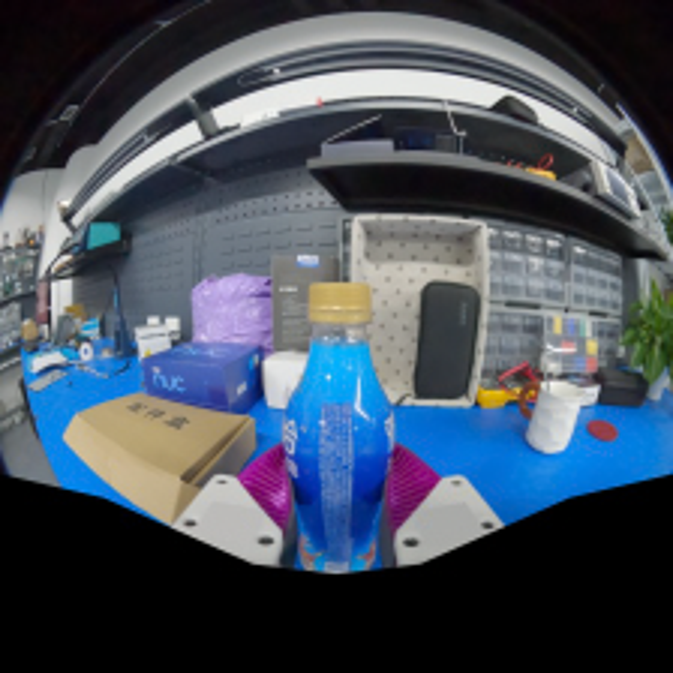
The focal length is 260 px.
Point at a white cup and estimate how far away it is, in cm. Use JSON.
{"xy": [551, 410], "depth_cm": 25.5}
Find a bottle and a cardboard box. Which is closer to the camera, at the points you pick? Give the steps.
Bottle: at (359, 443), depth: about 9.7 cm
Cardboard box: at (157, 455), depth: about 19.0 cm
Comparison: 9.7 < 19.0
Closer: bottle
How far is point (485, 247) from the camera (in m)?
0.394
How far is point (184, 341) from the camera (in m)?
0.909
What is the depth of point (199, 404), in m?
0.376
